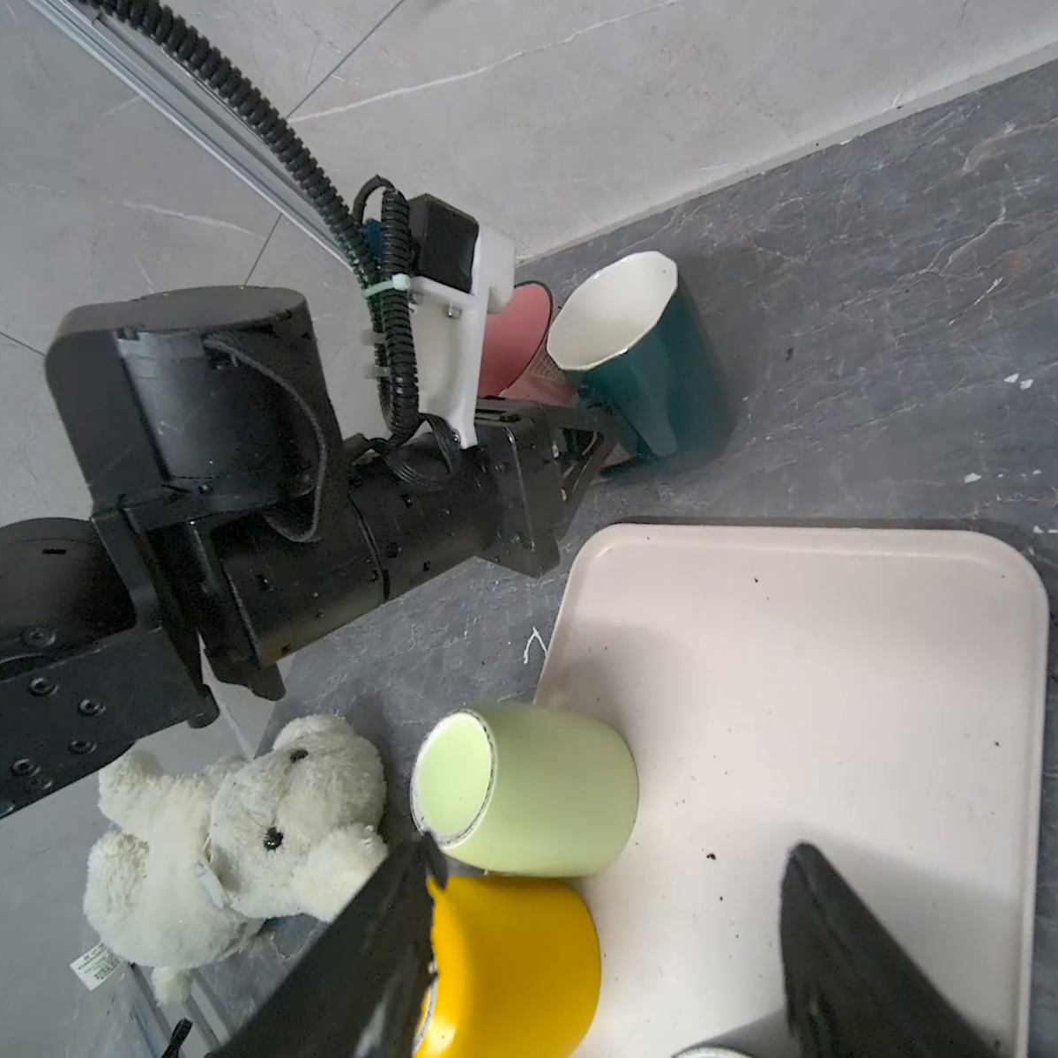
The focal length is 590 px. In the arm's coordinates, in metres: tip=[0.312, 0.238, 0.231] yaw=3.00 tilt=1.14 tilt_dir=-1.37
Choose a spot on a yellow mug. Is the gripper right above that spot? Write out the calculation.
Yellow mug: pixel (510, 1001)
Spot straight below the gripper: (904, 900)
Offset right in the image ~ -0.160 m
Offset up in the image ~ -0.034 m
Image right, in the arm's axes = (cos(yaw), sin(yaw)) = (cos(3.00), sin(3.00)) = (-0.990, 0.141)
Image up, in the arm's axes = (-sin(yaw), cos(yaw)) = (-0.141, -0.990)
Move = offset right * image right + offset up * image up = -0.160 * (-0.990, 0.141) + (-0.034) * (-0.141, -0.990) = (0.163, 0.011) m
Target = tip + move = (0.312, 0.238) + (0.163, 0.011) = (0.475, 0.249) m
Length of the move = sqrt(0.163**2 + 0.011**2) = 0.163 m
Lined up (within 0.02 m)? 0.163 >= 0.02, so no
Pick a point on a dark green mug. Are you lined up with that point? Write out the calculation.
Dark green mug: pixel (634, 372)
Spot straight below the gripper: (904, 900)
Offset right in the image ~ -0.053 m
Offset up in the image ~ 0.224 m
Image right, in the arm's axes = (cos(yaw), sin(yaw)) = (cos(3.00), sin(3.00)) = (-0.990, 0.141)
Image up, in the arm's axes = (-sin(yaw), cos(yaw)) = (-0.141, -0.990)
Move = offset right * image right + offset up * image up = -0.053 * (-0.990, 0.141) + 0.224 * (-0.141, -0.990) = (0.021, -0.229) m
Target = tip + move = (0.312, 0.238) + (0.021, -0.229) = (0.333, 0.009) m
Length of the move = sqrt(0.021**2 + (-0.229)**2) = 0.230 m
Lined up (within 0.02 m)? 0.230 >= 0.02, so no
